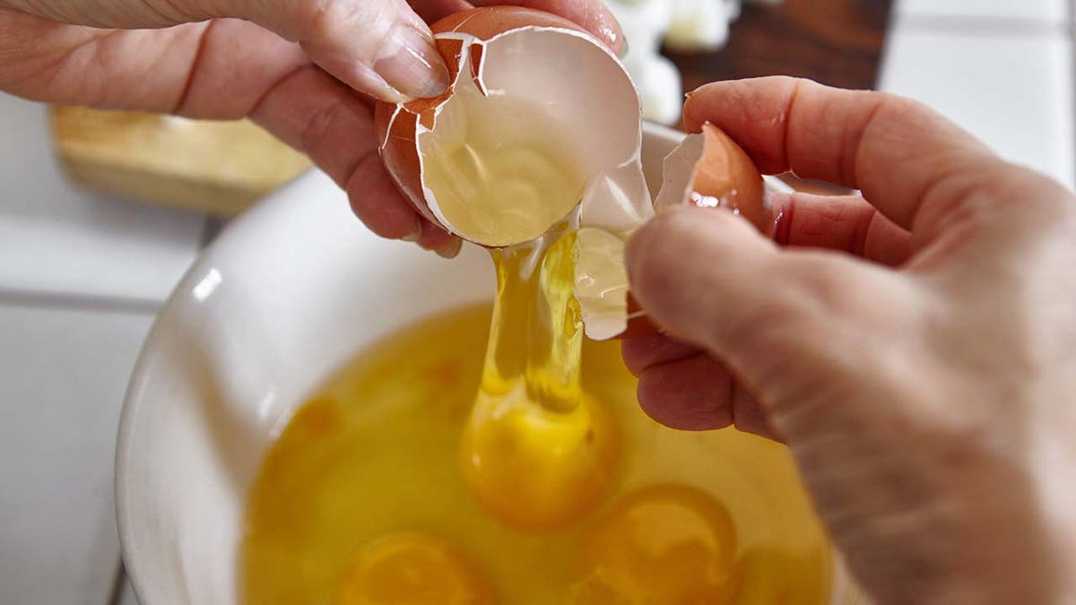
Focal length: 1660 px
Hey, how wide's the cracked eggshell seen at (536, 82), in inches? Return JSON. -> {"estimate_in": 1.8}
